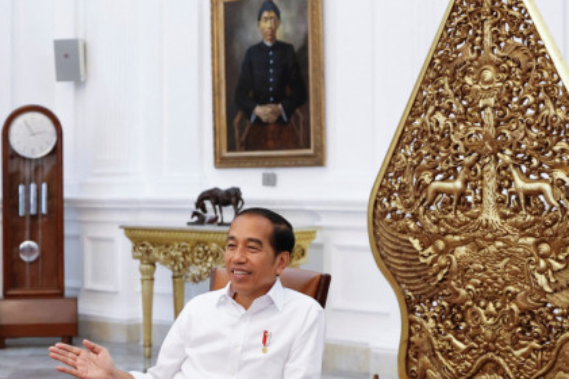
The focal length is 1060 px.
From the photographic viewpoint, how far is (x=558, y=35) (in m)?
5.92

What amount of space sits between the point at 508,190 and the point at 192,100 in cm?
501

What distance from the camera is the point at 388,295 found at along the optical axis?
6.63m

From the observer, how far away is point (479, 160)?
3.10m

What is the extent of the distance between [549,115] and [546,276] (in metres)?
0.44

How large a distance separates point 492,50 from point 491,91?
118 mm

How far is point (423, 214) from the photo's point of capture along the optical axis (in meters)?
3.21

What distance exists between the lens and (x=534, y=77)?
2978mm

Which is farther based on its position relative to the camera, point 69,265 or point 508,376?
point 69,265

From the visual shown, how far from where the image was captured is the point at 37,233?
25.8 ft

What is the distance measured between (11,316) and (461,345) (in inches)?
209

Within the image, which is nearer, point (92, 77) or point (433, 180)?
point (433, 180)

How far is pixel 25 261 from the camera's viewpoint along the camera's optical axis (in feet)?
25.8

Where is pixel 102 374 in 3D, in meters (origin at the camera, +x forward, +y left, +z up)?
(2.73, 0.47, -0.48)

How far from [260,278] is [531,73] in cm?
94

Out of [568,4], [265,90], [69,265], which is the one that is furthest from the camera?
[69,265]

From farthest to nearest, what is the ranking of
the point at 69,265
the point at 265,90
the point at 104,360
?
the point at 69,265
the point at 265,90
the point at 104,360

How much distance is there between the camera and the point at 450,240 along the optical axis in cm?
315

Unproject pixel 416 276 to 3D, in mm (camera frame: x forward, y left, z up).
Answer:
(3222, -396, -261)

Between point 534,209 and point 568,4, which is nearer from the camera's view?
point 534,209

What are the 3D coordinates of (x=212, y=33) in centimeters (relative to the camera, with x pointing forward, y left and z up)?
(763, 52, 113)

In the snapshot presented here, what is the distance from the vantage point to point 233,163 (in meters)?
7.49

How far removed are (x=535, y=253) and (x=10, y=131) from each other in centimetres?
558
